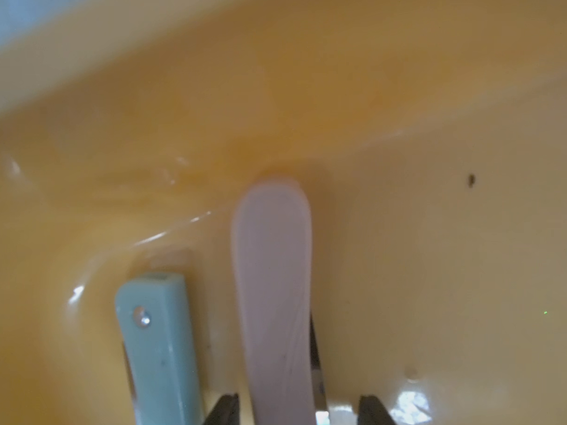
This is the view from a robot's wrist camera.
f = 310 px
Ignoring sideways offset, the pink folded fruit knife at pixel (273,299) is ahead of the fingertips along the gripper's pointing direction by 7 millimeters.
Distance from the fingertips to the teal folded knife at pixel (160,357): 39 millimeters.
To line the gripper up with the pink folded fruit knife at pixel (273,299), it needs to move 4 millimeters left.
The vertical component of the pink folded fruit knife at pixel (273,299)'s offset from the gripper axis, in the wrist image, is 30 millimeters up.
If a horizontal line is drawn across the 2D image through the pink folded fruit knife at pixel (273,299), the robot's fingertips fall below it.
